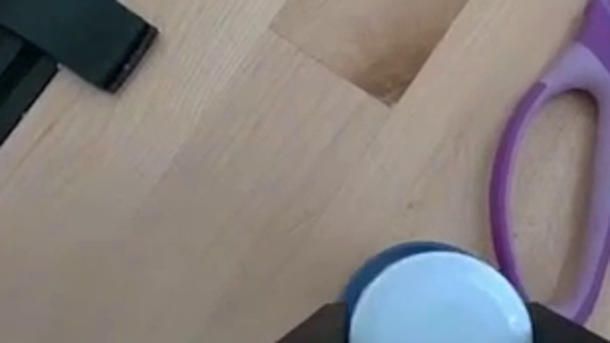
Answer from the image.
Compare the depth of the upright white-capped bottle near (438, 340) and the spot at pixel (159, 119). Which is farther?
The spot at pixel (159, 119) is further.

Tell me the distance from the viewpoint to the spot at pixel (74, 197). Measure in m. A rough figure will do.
The camera is 0.20 meters from the spot at pixel (74, 197).

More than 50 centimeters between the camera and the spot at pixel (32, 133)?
no

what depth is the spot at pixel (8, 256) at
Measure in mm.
The camera is 202 millimeters from the spot at pixel (8, 256).

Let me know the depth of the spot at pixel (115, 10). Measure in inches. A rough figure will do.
Around 8 inches.

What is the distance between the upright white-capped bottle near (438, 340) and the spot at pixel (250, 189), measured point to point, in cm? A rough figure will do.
About 12 centimeters, straight-line.

